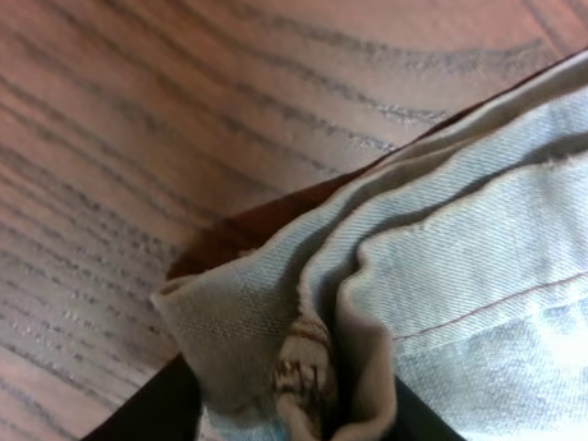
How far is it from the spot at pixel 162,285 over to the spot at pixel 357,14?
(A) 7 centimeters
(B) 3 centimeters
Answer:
A
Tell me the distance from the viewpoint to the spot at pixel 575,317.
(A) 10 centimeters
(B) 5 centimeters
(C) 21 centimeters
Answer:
A
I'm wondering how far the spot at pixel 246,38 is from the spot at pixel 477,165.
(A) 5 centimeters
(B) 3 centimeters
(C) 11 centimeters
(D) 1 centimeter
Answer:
A
